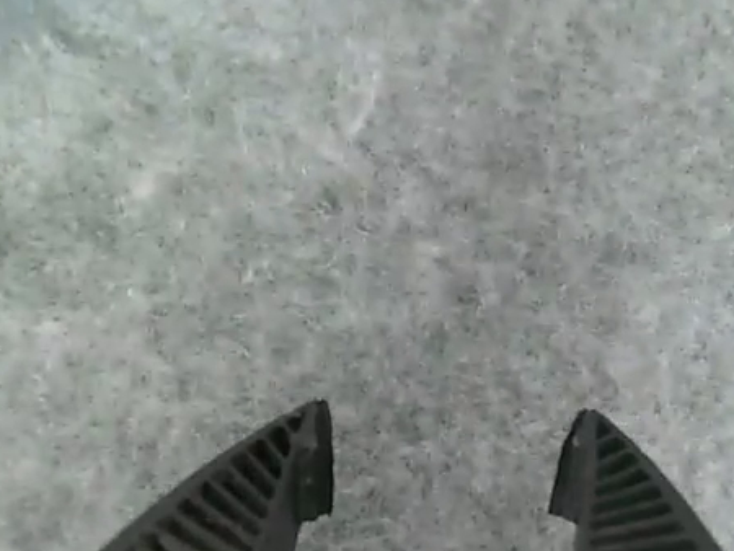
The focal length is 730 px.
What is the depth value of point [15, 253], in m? Depth: 0.146 meters.
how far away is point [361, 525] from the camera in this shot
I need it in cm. Approximately 13.9 centimeters.
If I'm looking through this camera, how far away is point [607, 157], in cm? Close to 16.3 centimeters.
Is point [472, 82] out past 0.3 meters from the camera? No
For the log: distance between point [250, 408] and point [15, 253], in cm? My estimate is 5.4 centimeters.
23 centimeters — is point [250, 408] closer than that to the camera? Yes
